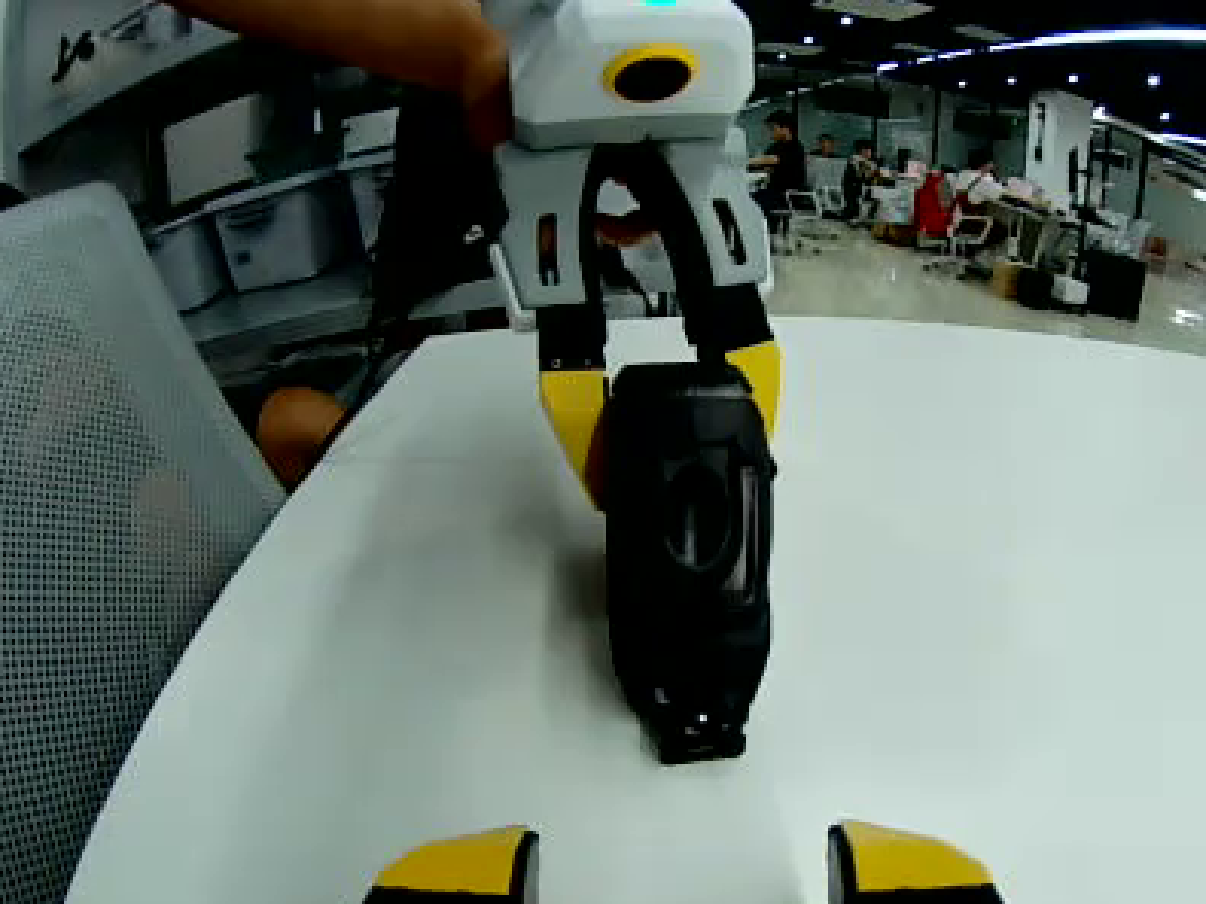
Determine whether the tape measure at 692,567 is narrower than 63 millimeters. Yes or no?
yes
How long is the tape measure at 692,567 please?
10.5 centimeters
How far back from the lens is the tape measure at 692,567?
16.3 centimeters
